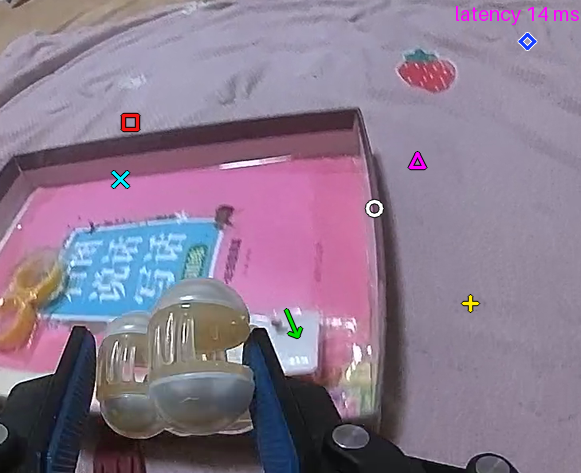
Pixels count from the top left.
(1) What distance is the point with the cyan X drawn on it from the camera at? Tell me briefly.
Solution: 15.3 inches or so.
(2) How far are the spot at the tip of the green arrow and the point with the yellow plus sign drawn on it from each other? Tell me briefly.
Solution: roughly 3.8 inches
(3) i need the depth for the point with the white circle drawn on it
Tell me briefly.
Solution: Somewhere near 10.9 inches.
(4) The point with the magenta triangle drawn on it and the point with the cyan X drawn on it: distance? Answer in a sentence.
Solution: It's about 9.4 inches.
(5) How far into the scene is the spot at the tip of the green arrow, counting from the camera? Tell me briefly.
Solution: 9.7 inches or so.
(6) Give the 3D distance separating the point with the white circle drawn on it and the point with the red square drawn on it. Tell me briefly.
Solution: Approximately 11.0 inches.
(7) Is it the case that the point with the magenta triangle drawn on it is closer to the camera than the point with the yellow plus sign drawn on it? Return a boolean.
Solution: false
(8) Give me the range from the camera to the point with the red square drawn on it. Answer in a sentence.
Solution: It's about 17.6 inches away.
